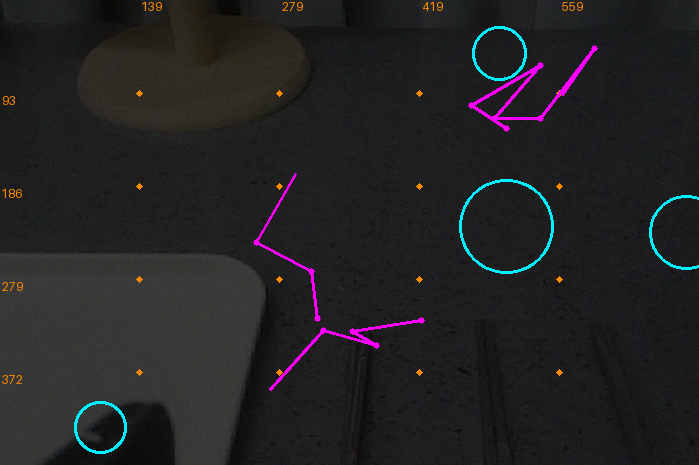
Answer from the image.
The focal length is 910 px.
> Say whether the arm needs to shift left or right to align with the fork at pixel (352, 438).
left
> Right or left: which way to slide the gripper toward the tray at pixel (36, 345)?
left
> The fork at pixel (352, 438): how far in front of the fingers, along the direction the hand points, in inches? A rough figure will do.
8 in
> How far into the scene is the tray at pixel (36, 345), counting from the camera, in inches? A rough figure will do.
16 in
